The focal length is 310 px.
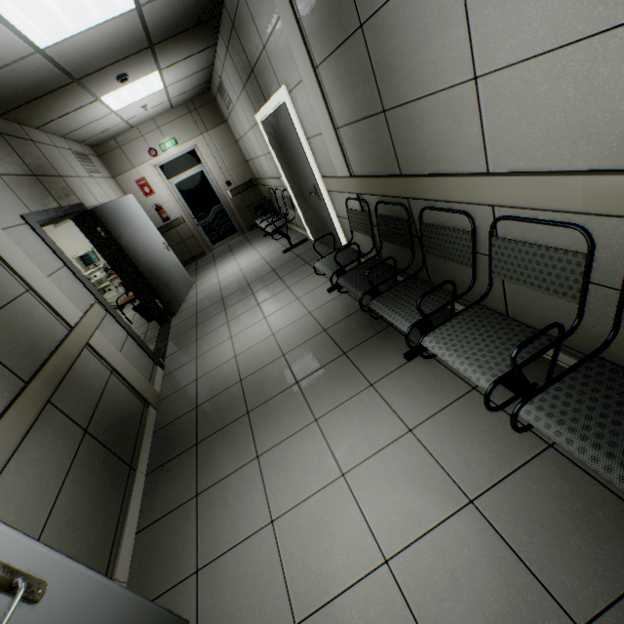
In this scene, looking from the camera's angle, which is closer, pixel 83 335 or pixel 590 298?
pixel 590 298

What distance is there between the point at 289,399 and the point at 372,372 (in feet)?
2.45

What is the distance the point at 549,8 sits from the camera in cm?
109

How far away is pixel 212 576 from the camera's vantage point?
175cm

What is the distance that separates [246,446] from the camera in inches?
95.7

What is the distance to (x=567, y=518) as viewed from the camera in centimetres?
134

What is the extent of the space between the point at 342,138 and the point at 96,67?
323cm

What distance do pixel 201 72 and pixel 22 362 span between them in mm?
6031

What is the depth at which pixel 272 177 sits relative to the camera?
6.26 m

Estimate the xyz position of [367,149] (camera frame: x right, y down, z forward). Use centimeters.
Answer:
(46, -136, 262)

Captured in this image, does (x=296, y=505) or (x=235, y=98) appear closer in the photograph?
(x=296, y=505)

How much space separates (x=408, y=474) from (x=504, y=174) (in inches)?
65.3

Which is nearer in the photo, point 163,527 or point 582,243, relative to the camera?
point 582,243

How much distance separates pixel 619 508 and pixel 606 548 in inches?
7.1

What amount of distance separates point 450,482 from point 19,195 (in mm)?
4571

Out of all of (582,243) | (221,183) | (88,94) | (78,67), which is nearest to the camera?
(582,243)

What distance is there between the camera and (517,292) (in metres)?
1.94

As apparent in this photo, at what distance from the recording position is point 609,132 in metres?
1.12

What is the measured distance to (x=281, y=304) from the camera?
421 centimetres

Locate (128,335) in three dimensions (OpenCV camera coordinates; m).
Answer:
(-2.21, 0.29, 3.74)

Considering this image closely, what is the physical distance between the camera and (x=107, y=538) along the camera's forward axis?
200cm

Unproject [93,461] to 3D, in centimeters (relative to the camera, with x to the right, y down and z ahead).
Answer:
(-156, 107, 223)

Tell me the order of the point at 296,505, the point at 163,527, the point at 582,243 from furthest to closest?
the point at 163,527
the point at 296,505
the point at 582,243
